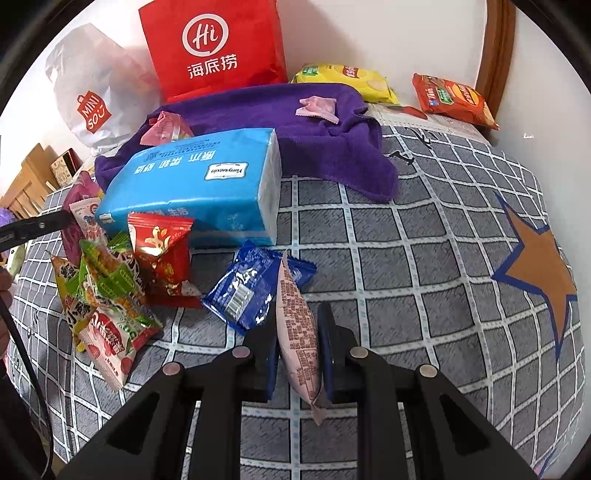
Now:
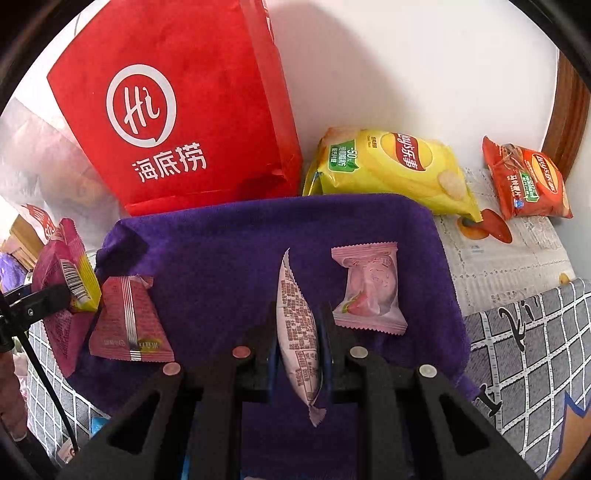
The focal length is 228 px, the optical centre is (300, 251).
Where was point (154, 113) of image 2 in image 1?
[214, 38]
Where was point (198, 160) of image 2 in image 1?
[233, 63]
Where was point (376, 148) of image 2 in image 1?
[331, 69]
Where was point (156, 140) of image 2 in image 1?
[210, 52]
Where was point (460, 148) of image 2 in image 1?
[396, 79]
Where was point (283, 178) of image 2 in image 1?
[276, 74]
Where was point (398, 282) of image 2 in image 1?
[334, 108]
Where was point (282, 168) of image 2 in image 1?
[276, 70]
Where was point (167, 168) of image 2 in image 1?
[211, 68]
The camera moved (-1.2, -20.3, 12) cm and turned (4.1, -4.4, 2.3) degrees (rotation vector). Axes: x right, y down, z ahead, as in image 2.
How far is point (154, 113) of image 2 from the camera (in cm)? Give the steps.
Match in image 1: (214, 38)
Lens distortion: too large to triangulate
Estimated depth ≈ 13.3 cm
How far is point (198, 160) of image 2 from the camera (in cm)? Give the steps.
Match in image 1: (233, 63)
Lens distortion: too large to triangulate
Estimated depth ≈ 17.2 cm
